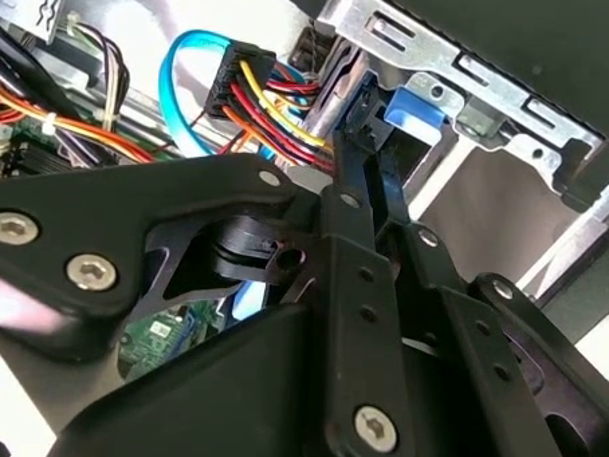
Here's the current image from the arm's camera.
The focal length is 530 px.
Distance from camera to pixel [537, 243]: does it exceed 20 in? No
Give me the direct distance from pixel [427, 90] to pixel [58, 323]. 112 mm
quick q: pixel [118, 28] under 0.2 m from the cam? No
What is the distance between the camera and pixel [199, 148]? 153 mm
